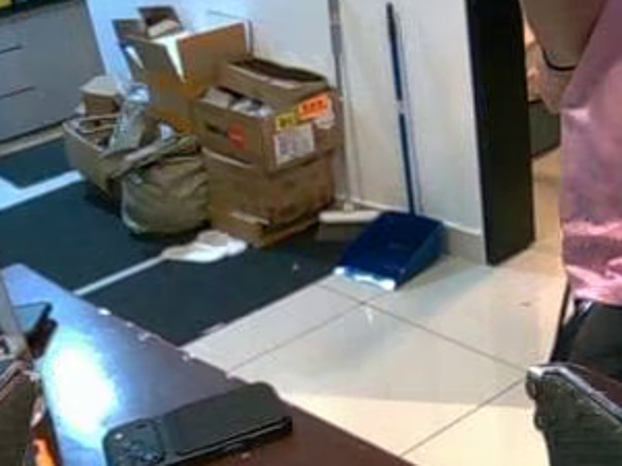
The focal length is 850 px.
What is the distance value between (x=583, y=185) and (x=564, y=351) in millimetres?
147

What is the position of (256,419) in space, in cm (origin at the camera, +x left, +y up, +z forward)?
(4.3, -14.2, 63.5)

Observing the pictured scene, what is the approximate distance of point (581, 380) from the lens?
4.11 inches

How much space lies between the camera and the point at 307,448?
0.61 meters

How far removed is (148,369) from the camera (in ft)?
2.46

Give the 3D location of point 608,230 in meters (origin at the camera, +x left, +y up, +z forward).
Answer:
(-0.254, 0.000, 0.758)

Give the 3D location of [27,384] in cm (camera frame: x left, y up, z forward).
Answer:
(3.5, -1.9, 10.1)

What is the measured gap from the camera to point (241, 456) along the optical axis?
2.003 ft

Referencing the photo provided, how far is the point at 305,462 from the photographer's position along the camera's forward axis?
59.3 cm

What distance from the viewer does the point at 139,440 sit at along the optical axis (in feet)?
2.07

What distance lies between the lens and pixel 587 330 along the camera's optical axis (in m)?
0.75

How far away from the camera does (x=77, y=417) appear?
68.8 cm

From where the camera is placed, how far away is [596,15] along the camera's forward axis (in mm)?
676
